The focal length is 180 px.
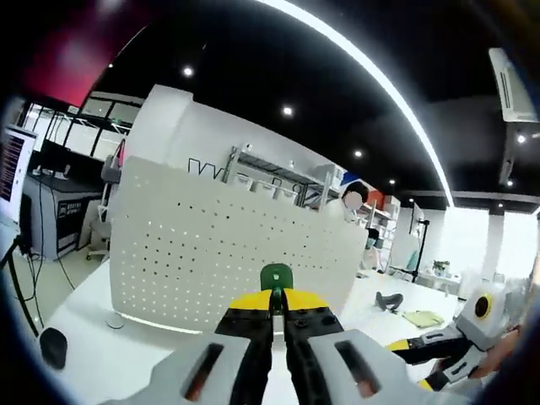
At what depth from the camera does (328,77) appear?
5.963ft

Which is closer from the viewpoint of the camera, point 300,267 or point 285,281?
point 285,281

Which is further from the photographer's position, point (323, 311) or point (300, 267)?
point (300, 267)

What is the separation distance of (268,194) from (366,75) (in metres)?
2.11

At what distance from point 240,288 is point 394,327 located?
26.58 inches

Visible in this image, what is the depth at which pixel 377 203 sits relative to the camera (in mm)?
4329

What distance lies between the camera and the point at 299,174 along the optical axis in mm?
2678

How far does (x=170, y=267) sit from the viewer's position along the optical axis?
0.31m

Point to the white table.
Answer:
(94, 333)

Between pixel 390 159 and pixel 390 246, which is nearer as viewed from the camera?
pixel 390 159

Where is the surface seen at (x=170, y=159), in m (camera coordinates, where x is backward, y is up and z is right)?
(-2.288, 0.718, -1.566)

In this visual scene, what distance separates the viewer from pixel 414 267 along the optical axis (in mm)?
1534

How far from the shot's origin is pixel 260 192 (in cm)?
235.6

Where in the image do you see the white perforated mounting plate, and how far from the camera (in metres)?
(228,253), 0.359 metres

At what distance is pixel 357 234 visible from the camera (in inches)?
20.99

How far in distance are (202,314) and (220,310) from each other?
0.05m

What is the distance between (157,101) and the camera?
1875 millimetres

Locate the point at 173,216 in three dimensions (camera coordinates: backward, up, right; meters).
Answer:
(-0.307, -0.019, -0.196)
